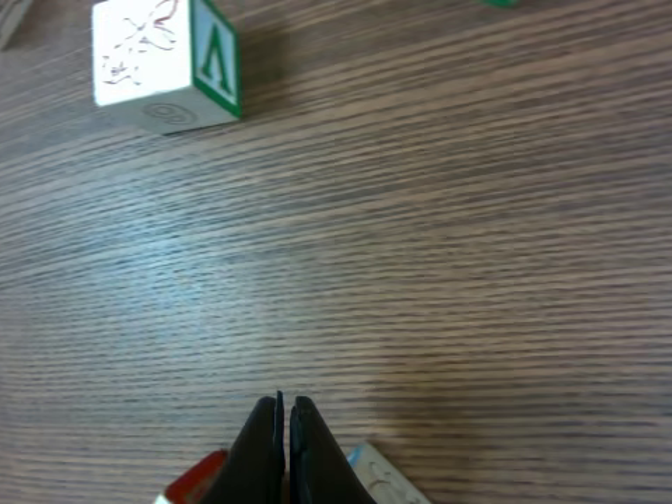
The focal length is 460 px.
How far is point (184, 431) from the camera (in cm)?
14.3
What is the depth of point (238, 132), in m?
0.141
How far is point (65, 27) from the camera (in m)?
0.168
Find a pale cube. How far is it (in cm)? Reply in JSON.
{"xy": [167, 62], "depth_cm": 11.5}
